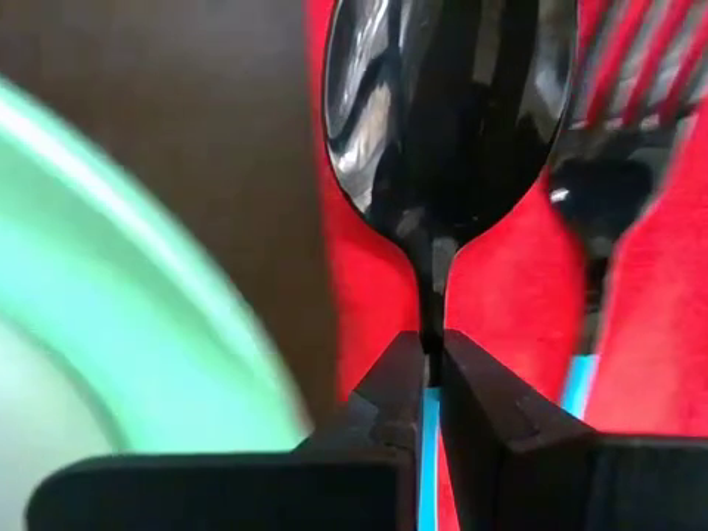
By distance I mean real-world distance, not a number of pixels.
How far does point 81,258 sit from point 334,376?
0.071 m

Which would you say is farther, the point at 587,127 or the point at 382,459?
the point at 587,127

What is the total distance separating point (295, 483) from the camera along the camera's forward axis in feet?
0.113

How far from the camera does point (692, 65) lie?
88mm

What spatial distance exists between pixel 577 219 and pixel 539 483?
0.072 m

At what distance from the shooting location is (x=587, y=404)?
12.6 centimetres

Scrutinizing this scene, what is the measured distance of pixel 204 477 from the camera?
0.035 m

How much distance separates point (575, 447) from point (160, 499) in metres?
0.034

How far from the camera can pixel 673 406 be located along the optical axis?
12.4 centimetres

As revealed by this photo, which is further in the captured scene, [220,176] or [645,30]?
[220,176]

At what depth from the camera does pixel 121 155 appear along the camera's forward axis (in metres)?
0.112

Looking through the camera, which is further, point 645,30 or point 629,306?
point 629,306

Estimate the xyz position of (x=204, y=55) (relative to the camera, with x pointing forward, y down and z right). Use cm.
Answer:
(10.0, -4.3, -3.1)

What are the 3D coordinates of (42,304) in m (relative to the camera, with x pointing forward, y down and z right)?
(0.124, 0.010, -0.079)

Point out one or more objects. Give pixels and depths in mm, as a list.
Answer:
- spoon [444, 134]: 88 mm
- fork [645, 89]: 91 mm

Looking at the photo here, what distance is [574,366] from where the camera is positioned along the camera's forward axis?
0.395 feet

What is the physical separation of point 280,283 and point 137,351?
0.139 ft

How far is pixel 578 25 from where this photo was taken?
8.2 centimetres
